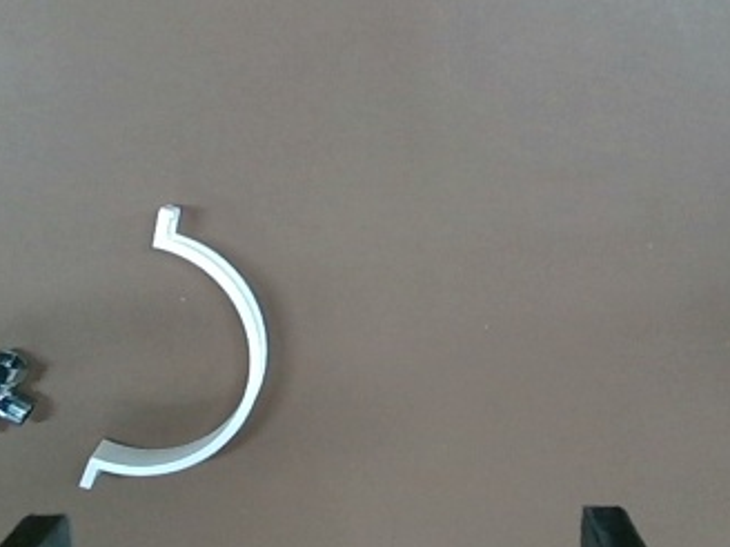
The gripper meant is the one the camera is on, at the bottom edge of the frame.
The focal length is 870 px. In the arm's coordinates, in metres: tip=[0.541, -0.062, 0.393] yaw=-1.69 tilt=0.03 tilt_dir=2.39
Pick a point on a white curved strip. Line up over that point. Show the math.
White curved strip: at (123, 461)
Going straight down, the gripper lands at: (382, 230)
Offset right in the image ≈ -0.174 m
Offset up in the image ≈ -0.148 m
Image right, in the arm's axes = (cos(yaw), sin(yaw)) = (cos(-1.69), sin(-1.69)) = (-0.119, -0.993)
Image up, in the arm's axes = (-sin(yaw), cos(yaw)) = (0.993, -0.119)
Move = offset right * image right + offset up * image up = -0.174 * (-0.119, -0.993) + (-0.148) * (0.993, -0.119) = (-0.126, 0.190) m
New position = tip + move = (0.541, -0.062) + (-0.126, 0.190) = (0.415, 0.128) m
Length of the move = sqrt((-0.126)^2 + 0.190^2) = 0.228 m
Already lined up (within 0.02 m)? 0.228 >= 0.02, so no
